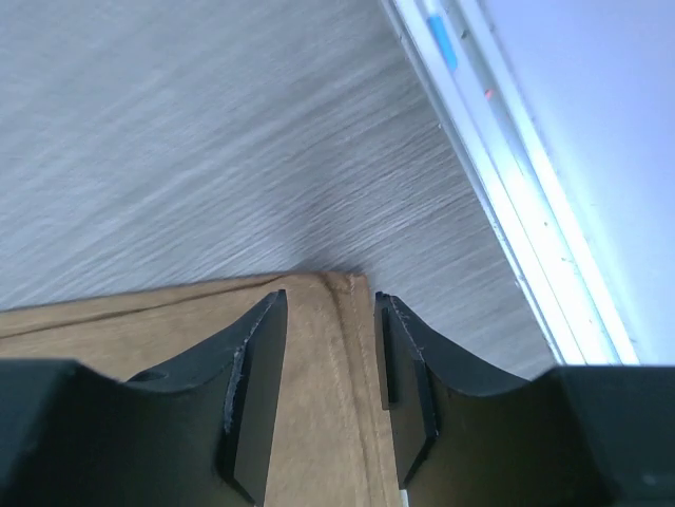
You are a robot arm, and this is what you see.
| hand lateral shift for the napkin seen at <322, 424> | 0.7 centimeters left |
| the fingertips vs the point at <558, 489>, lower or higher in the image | higher |
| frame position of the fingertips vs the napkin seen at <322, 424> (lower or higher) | higher |
